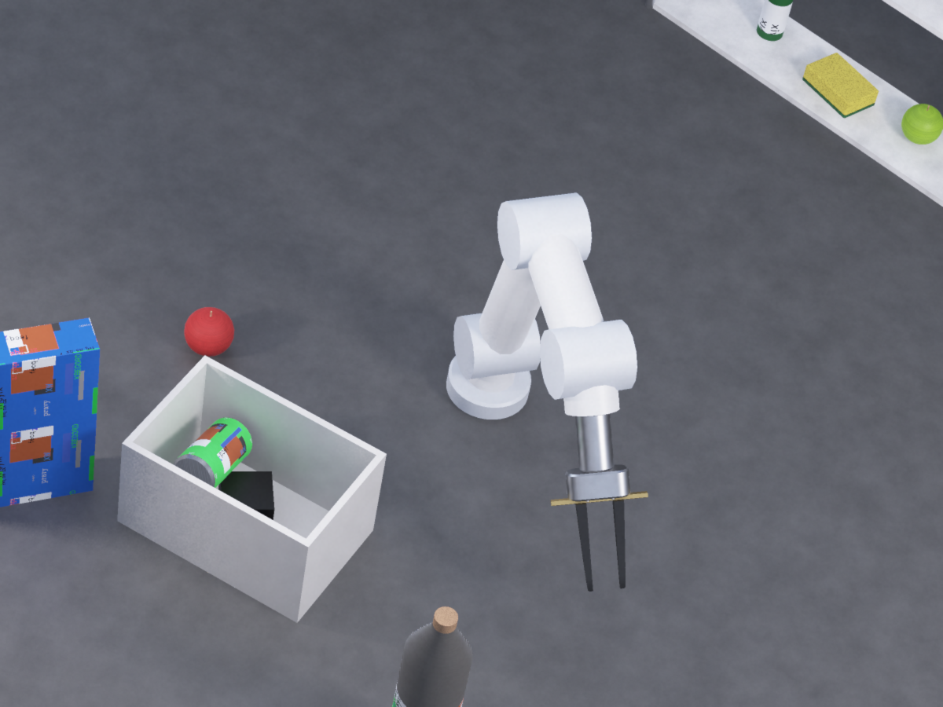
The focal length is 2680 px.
<question>Could you estimate how far the can at (216, 451) is from the camera in cm?</question>
<answer>370</answer>
<question>Are the camera and the bottle at (434, 664) separated by more than 400 centimeters? Answer yes or no.</question>
<answer>No.</answer>
<question>What depth would a depth sensor at the camera report for the spot at pixel (706, 537) in cm?</question>
<answer>388</answer>
<question>please estimate depth for the spot at pixel (121, 236)
Give it in cm.</question>
<answer>412</answer>
